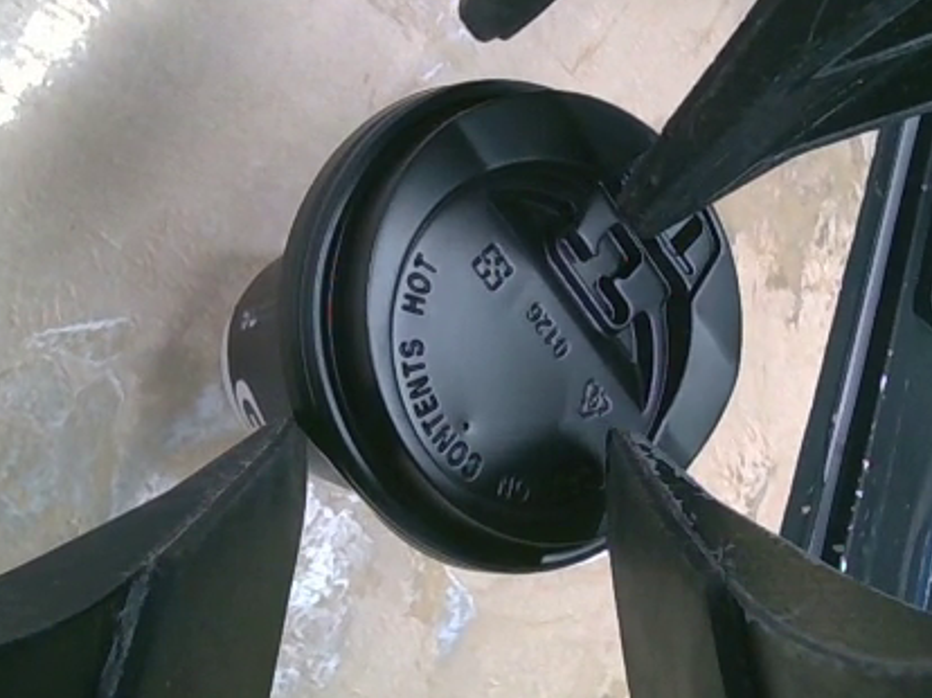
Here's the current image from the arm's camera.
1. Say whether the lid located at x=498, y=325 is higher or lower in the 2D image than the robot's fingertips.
Higher.
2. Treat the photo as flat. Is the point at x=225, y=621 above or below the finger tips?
Below.
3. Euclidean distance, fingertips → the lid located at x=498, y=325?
Approximately 2.2cm.
